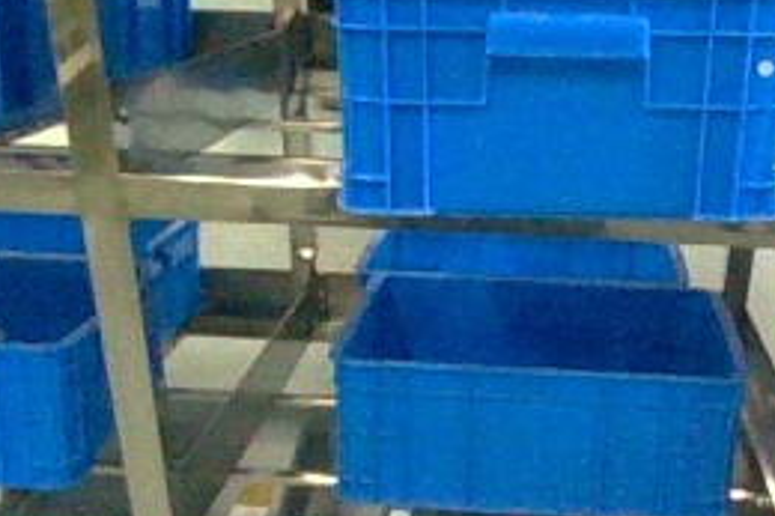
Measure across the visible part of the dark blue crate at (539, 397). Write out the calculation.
Real size: about 40.5 cm
Edge pixels: (339, 388), (741, 407)
Size in the image = sqrt((741 - 339)^2 + (407 - 388)^2) = 402 px
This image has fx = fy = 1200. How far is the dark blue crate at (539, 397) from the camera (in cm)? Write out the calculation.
Distance = focal length * real size / size in the image = 1200 * 40.5 / 402 = 120.9 cm
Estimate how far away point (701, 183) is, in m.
0.842
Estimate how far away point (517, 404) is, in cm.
121.2
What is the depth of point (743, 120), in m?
0.825
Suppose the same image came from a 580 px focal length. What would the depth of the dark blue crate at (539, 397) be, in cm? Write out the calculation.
Distance = focal length * real size / size in the image = 580 * 40.5 / 402 = 58.4 cm
